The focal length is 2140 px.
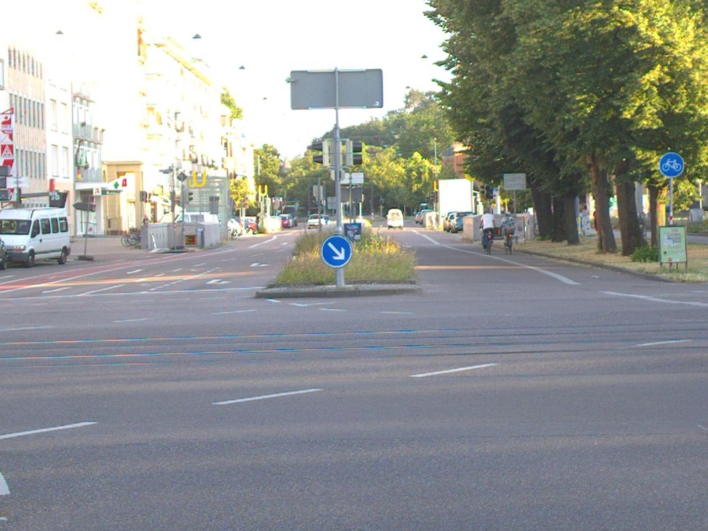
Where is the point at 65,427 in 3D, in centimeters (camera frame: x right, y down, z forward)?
(-217, 121, 1615)

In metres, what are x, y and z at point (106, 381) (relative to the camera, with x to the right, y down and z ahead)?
(-2.28, 1.06, 19.89)

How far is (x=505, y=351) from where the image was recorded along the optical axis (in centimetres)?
2303

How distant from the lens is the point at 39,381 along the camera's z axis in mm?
19908

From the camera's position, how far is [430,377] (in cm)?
1974

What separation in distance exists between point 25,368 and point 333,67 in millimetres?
24596

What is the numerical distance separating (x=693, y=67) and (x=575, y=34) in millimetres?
4154

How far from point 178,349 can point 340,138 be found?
2180cm

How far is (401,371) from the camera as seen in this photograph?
20.5m

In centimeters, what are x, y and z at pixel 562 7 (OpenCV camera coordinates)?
(603, -739, 6185)

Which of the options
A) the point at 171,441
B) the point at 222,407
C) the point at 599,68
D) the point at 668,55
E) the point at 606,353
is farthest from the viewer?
the point at 599,68

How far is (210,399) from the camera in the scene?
17952mm

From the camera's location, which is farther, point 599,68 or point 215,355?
point 599,68

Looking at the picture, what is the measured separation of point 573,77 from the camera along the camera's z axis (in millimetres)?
63774

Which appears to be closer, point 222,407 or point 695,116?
point 222,407

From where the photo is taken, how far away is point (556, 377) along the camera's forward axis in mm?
19511

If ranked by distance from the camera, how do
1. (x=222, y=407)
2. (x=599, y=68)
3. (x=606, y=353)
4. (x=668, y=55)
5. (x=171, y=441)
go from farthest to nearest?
1. (x=599, y=68)
2. (x=668, y=55)
3. (x=606, y=353)
4. (x=222, y=407)
5. (x=171, y=441)

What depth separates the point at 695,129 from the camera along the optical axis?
58.0 m

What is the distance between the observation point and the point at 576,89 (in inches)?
2520

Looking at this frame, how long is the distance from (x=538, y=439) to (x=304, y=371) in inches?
234

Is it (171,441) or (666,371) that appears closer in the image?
(171,441)

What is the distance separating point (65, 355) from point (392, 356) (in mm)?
4057

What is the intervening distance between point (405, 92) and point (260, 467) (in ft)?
109
